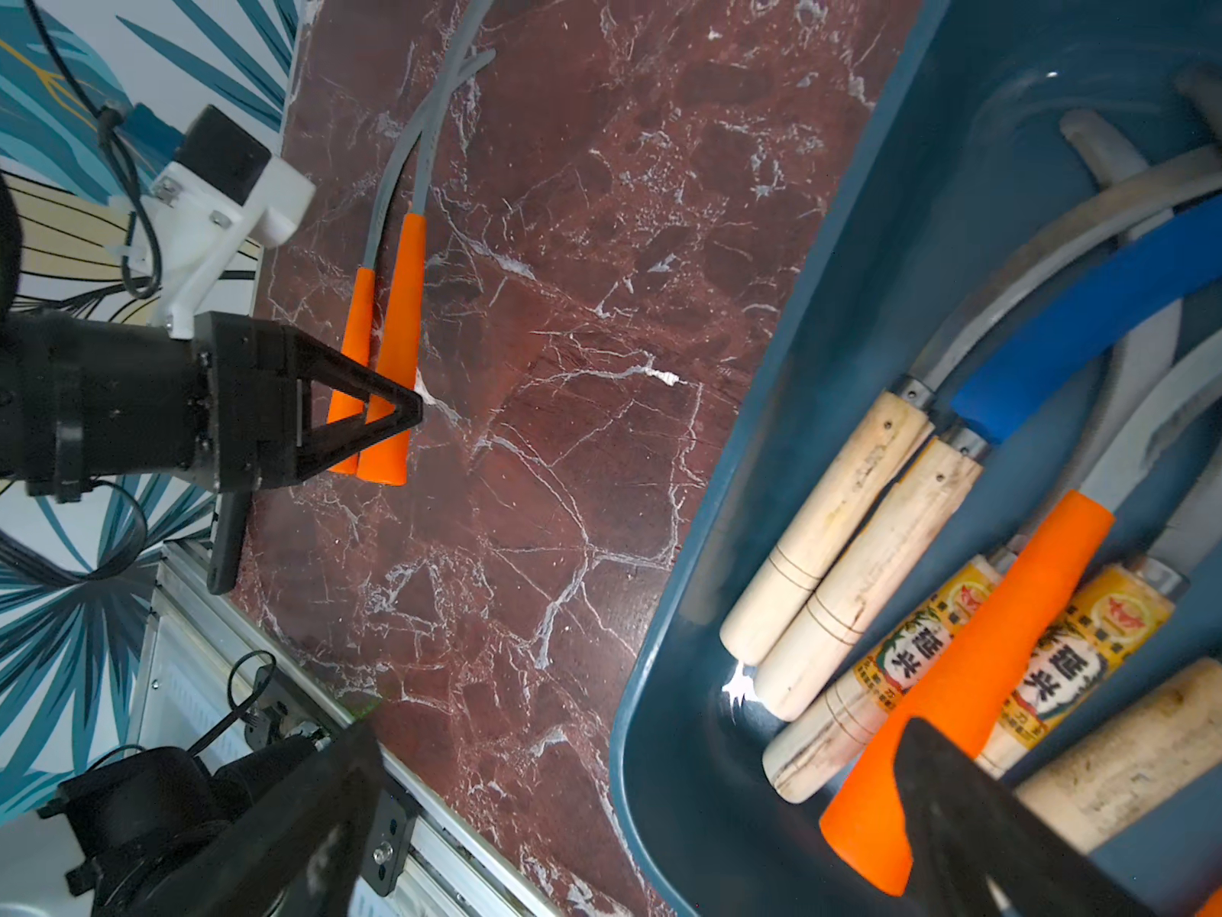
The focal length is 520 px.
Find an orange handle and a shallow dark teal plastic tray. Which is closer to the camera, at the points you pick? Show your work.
Orange handle: at (964, 685), depth ≈ 17.9 cm
Shallow dark teal plastic tray: at (964, 170), depth ≈ 20.9 cm
Compare the depths: 17.9 < 20.9
Closer: orange handle
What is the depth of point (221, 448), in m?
0.198
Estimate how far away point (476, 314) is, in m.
0.344
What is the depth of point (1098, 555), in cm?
19.0
